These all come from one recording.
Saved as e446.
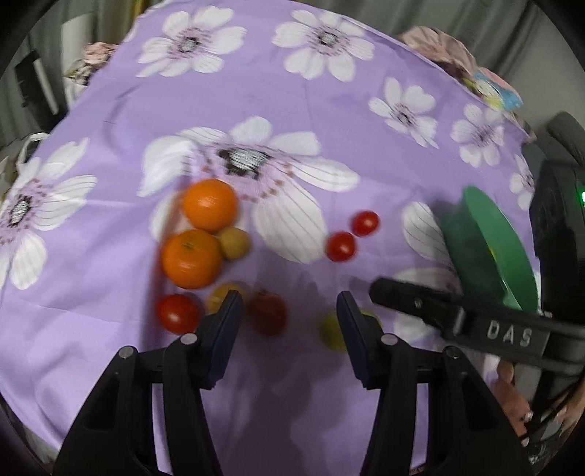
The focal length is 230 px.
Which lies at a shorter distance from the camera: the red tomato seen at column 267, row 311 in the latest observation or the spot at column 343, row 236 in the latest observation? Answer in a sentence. Comparing the red tomato seen at column 267, row 311 in the latest observation with the spot at column 343, row 236 in the latest observation, the nearer to the camera is the red tomato seen at column 267, row 311 in the latest observation.
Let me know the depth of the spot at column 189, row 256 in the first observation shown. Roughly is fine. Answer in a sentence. The depth of the spot at column 189, row 256 in the first observation shown is 13 cm.
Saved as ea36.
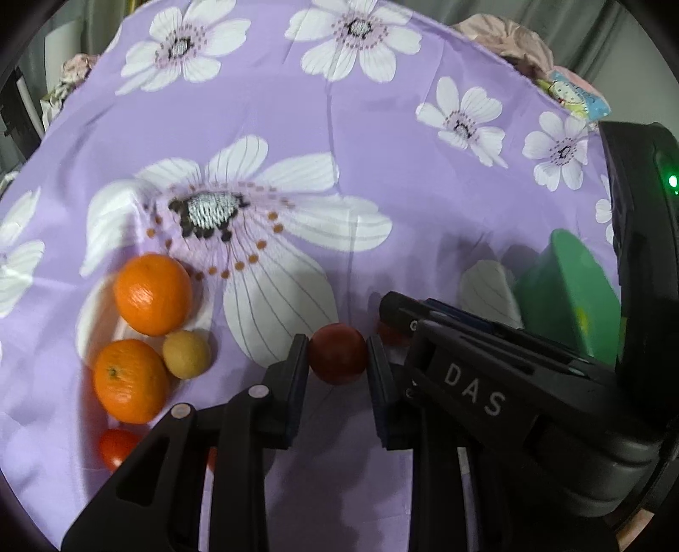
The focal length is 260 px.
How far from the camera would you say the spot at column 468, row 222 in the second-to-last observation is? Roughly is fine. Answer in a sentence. Looking through the camera, the spot at column 468, row 222 in the second-to-last observation is about 18 cm away.
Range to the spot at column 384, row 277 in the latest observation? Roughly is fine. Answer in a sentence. The distance from the camera to the spot at column 384, row 277 in the latest observation comes out to 18 cm.
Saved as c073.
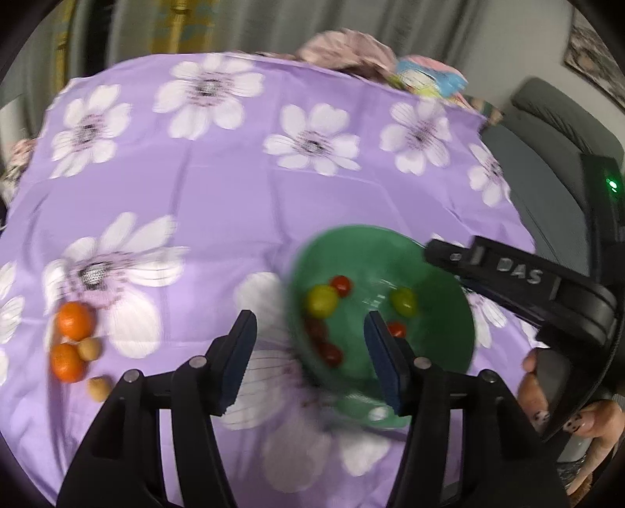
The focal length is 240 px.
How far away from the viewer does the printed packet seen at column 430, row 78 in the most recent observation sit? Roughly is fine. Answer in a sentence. The estimated depth of the printed packet seen at column 430, row 78 in the most recent observation from the camera is 48 cm.
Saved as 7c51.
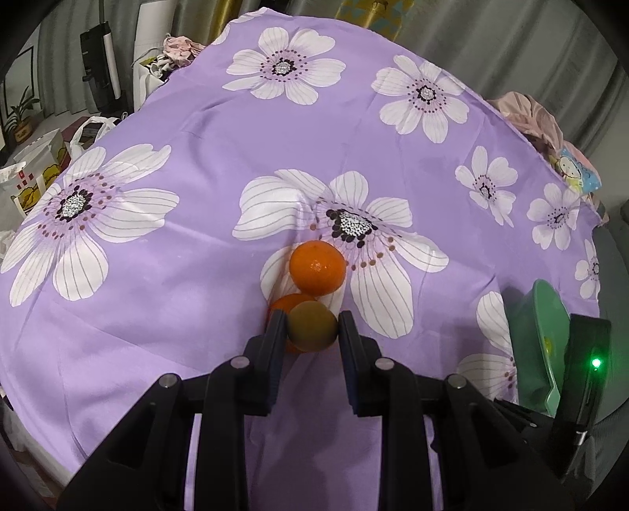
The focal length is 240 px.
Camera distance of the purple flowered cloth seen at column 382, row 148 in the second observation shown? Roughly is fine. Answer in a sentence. The range from the camera to the purple flowered cloth seen at column 382, row 148 in the second observation shown is 28 cm.
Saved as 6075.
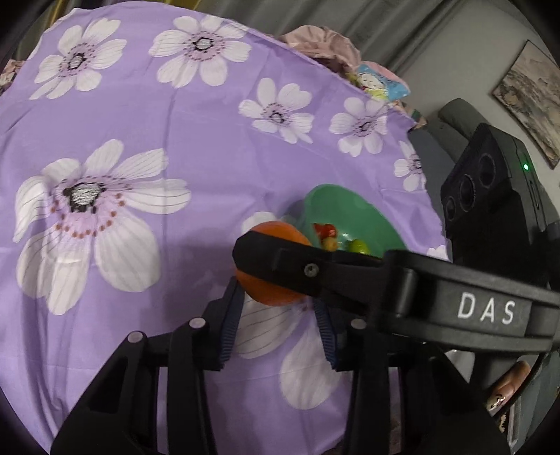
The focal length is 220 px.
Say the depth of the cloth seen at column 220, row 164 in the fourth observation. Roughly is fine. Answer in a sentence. The range from the camera to the cloth seen at column 220, row 164 in the fourth observation is 25 cm.
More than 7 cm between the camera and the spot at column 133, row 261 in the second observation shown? Yep.
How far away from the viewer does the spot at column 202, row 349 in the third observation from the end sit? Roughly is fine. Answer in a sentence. The distance from the camera to the spot at column 202, row 349 in the third observation from the end is 21 cm.
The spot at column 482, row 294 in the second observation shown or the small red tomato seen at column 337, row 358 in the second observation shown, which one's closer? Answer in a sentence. From the camera's viewpoint, the closer of the small red tomato seen at column 337, row 358 in the second observation shown and the spot at column 482, row 294 in the second observation shown is the small red tomato seen at column 337, row 358 in the second observation shown.
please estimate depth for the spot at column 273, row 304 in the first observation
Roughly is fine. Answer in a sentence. The spot at column 273, row 304 in the first observation appears at a camera distance of 14 cm.
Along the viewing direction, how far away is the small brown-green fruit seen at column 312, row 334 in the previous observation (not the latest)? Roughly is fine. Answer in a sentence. The image puts the small brown-green fruit seen at column 312, row 334 in the previous observation (not the latest) at a depth of 11 cm.
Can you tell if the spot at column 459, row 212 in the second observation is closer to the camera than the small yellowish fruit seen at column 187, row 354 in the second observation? Nope.
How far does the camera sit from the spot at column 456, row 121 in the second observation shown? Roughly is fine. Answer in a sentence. Relative to the camera, the spot at column 456, row 121 in the second observation shown sits at a depth of 44 cm.
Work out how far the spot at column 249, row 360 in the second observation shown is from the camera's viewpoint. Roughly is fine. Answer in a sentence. The camera sees the spot at column 249, row 360 in the second observation shown at a depth of 13 cm.
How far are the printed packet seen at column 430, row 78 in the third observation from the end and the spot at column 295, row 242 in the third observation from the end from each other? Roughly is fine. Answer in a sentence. distance from the printed packet seen at column 430, row 78 in the third observation from the end to the spot at column 295, row 242 in the third observation from the end is roughly 62 cm
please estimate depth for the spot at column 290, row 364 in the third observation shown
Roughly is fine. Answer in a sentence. Looking through the camera, the spot at column 290, row 364 in the third observation shown is about 19 cm away.
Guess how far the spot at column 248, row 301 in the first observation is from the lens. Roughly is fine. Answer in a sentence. The estimated depth of the spot at column 248, row 301 in the first observation from the camera is 15 cm.
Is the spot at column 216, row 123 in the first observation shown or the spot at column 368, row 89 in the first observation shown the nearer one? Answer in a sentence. Of the spot at column 216, row 123 in the first observation shown and the spot at column 368, row 89 in the first observation shown, the one in front from the camera's view is the spot at column 216, row 123 in the first observation shown.
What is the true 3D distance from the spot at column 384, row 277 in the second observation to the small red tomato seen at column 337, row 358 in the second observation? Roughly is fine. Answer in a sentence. A string stretched from the spot at column 384, row 277 in the second observation to the small red tomato seen at column 337, row 358 in the second observation would measure 8 cm.
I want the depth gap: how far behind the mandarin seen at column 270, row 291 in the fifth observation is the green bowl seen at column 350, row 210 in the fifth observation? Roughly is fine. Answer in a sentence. Measured from the camera, the green bowl seen at column 350, row 210 in the fifth observation sits behind the mandarin seen at column 270, row 291 in the fifth observation by 23 cm.
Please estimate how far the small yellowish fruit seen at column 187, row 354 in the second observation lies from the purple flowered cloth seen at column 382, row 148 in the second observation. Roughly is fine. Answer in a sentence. The distance separating the small yellowish fruit seen at column 187, row 354 in the second observation and the purple flowered cloth seen at column 382, row 148 in the second observation is roughly 29 cm.
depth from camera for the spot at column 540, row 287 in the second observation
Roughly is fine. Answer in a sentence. Seen from the camera, the spot at column 540, row 287 in the second observation lies at a depth of 16 cm.
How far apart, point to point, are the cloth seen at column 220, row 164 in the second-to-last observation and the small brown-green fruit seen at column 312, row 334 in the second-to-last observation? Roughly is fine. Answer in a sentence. The estimated distance from the small brown-green fruit seen at column 312, row 334 in the second-to-last observation to the cloth seen at column 220, row 164 in the second-to-last observation is 23 cm.
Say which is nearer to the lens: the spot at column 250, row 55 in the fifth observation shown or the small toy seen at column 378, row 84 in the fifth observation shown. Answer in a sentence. The nearer to the camera, of the spot at column 250, row 55 in the fifth observation shown and the small toy seen at column 378, row 84 in the fifth observation shown, is the spot at column 250, row 55 in the fifth observation shown.
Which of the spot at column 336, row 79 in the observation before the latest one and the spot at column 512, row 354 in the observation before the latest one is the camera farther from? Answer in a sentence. Of the spot at column 336, row 79 in the observation before the latest one and the spot at column 512, row 354 in the observation before the latest one, the more remote from the camera is the spot at column 336, row 79 in the observation before the latest one.
